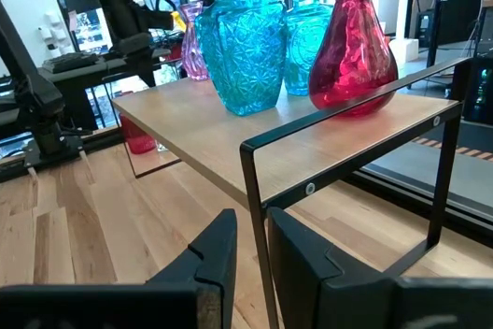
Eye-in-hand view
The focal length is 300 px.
Q1. Is the gripper going to be short of the red vase at (355, 66) even after moving 60mm in the direction it points? True or false?
A1. True.

Q2. the large teal-blue vase at (241, 24) less than 360mm from the end effector fingertips
True or false?
A2. True.

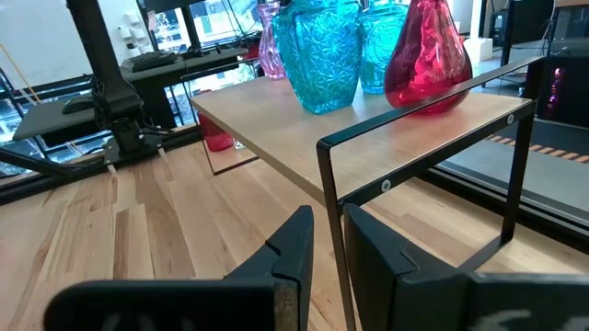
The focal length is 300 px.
Q3. Is the gripper going to be short of the ribbed pink vase at (271, 61) even after moving 900mm in the direction it points? True or false?
A3. False.

Q4. the red vase at (430, 65) less than 70mm from the end effector fingertips
True or false?
A4. False.

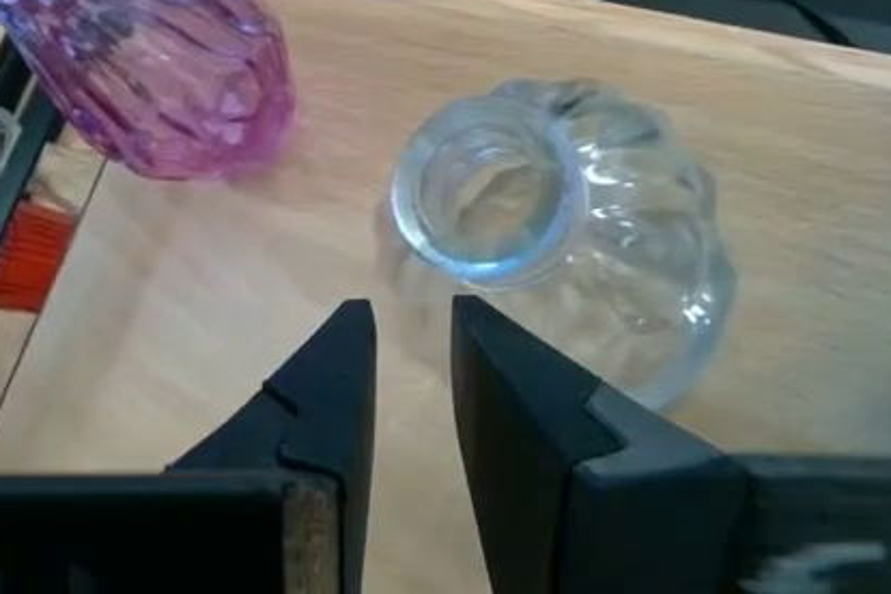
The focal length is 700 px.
Q5. Is the gripper going to be short of the pink vase at (143, 26) even after moving 140mm in the direction it points? True or false?
A5. False.

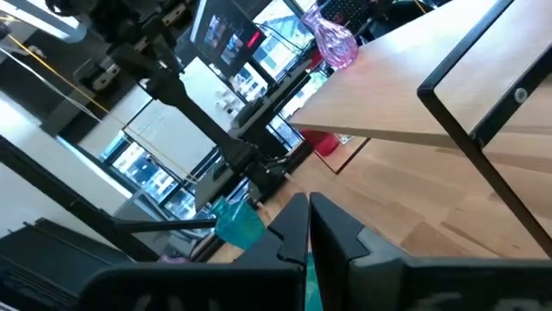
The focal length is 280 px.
Q6. Is the gripper going to be short of the pink vase at (336, 41) even after moving 500mm in the direction it points? True or false?
A6. False.

